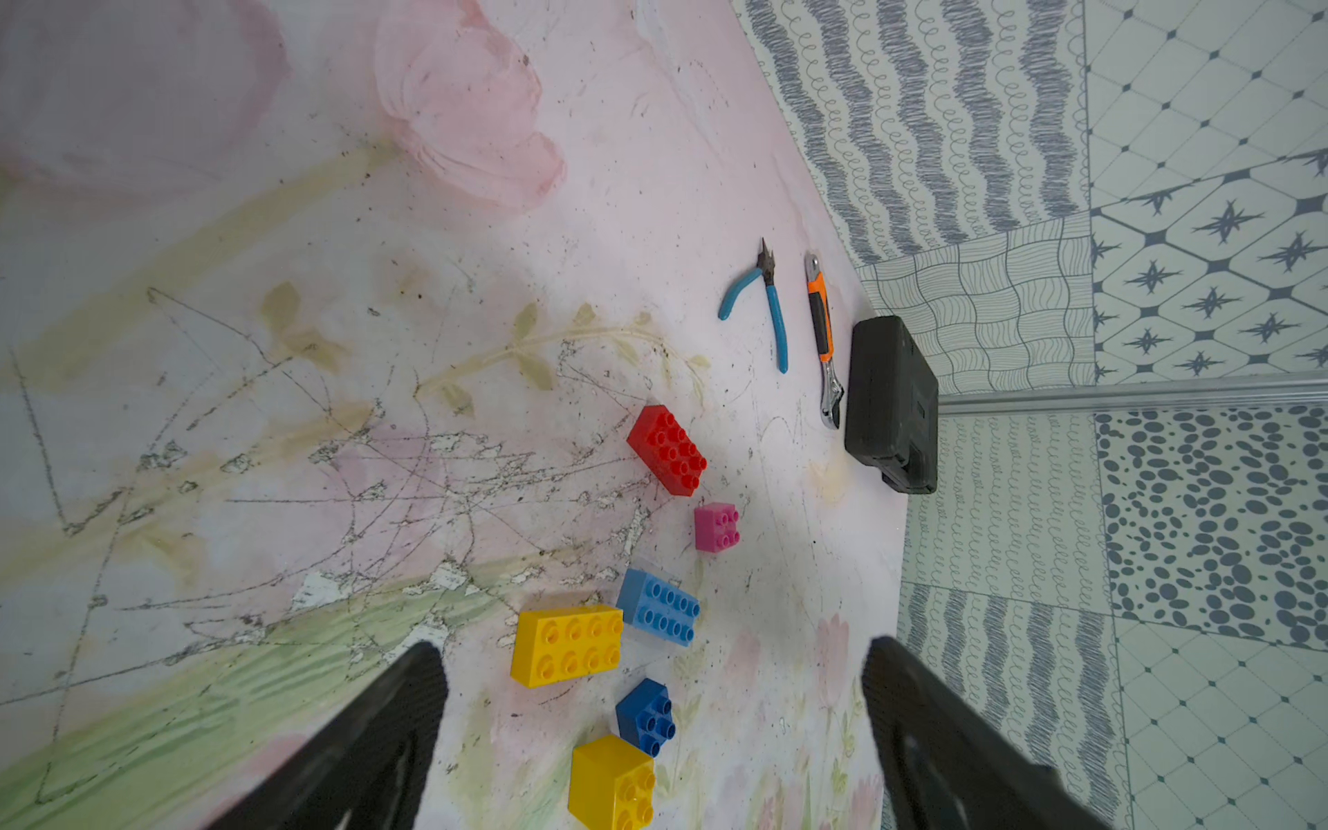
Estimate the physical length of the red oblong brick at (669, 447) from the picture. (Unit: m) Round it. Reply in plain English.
Lengthwise, the red oblong brick at (669, 447) comes in at around 0.07 metres.
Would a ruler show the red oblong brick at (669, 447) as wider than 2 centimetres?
yes
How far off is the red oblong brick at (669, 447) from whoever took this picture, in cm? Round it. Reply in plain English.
The red oblong brick at (669, 447) appears at a camera distance of 33 centimetres.
